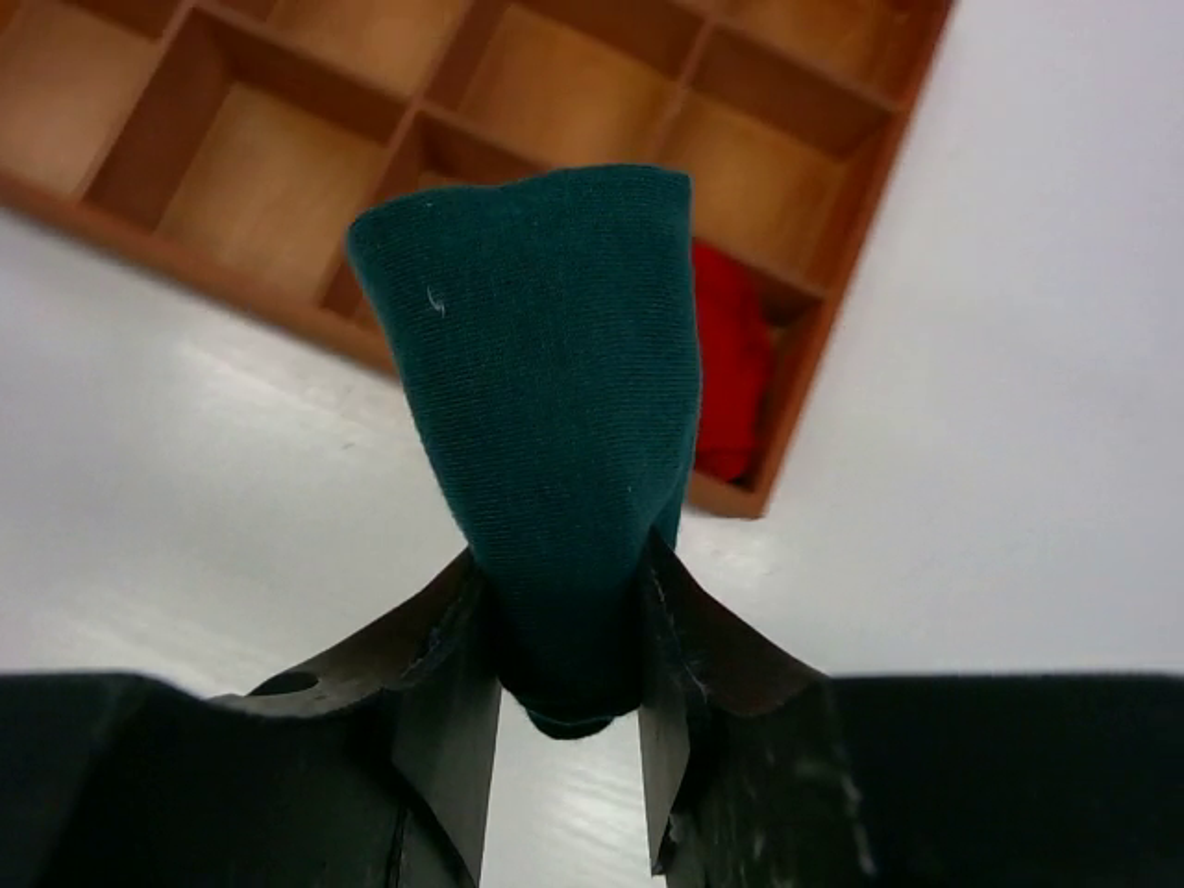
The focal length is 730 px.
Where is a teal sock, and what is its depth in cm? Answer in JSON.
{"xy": [531, 300], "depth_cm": 11.0}
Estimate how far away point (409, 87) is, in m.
0.304
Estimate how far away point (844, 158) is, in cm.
31.6
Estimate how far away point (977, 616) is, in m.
0.320
